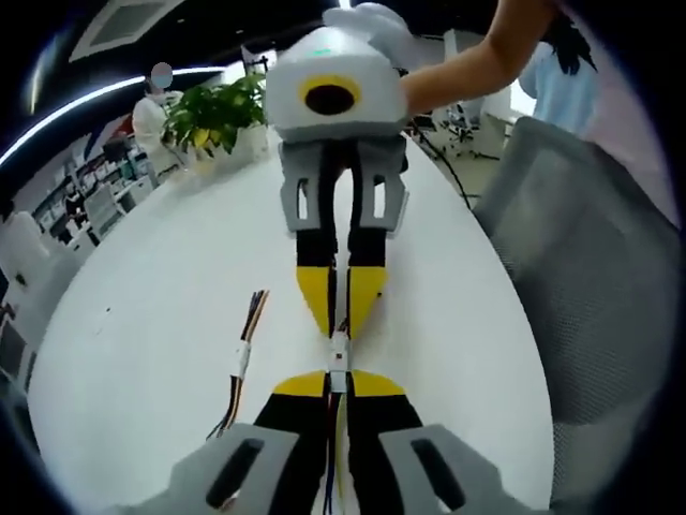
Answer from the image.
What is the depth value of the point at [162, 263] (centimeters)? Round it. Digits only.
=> 29
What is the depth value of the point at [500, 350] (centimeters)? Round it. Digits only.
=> 14
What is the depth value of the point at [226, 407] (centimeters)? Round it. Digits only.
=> 14
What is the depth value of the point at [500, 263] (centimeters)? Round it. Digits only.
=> 21
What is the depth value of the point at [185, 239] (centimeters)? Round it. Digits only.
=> 34
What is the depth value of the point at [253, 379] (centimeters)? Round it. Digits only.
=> 16
